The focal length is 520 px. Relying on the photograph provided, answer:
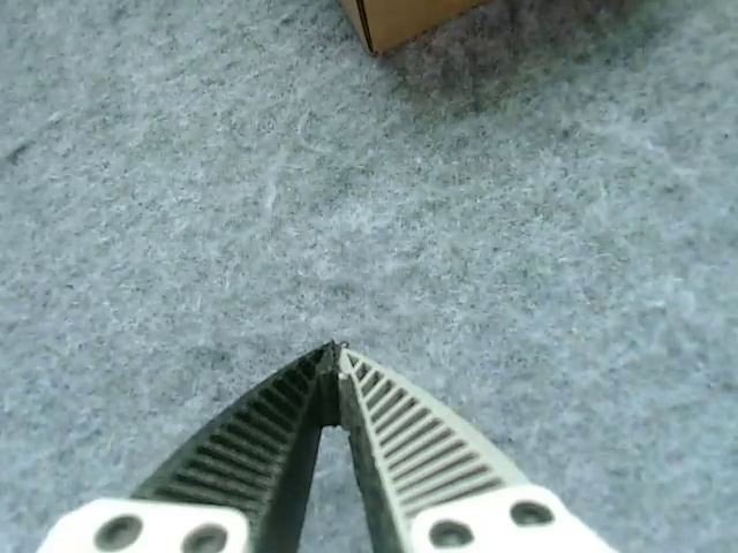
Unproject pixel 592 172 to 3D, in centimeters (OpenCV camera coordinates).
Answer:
(6.1, -2.8, 14.3)

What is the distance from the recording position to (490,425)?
13.4cm

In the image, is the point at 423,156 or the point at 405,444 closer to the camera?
the point at 405,444

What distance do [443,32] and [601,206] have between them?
70 mm

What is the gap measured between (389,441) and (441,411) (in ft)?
0.042

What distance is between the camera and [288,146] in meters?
0.157

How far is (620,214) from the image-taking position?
0.140m

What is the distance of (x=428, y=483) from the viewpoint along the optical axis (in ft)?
0.282

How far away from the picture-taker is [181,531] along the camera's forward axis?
71 millimetres

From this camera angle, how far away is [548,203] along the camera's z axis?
0.469 ft

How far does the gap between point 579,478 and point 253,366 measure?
0.090 m

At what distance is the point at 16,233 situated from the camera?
166 millimetres

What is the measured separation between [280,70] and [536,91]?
0.077 m

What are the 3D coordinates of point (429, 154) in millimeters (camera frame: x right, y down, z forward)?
(18, -35, 151)

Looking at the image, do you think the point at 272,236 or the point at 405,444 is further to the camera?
the point at 272,236

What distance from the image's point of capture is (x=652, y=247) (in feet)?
0.449

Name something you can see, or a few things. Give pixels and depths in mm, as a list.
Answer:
- box [398,19]: 148 mm

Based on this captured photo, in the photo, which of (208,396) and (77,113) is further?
(77,113)
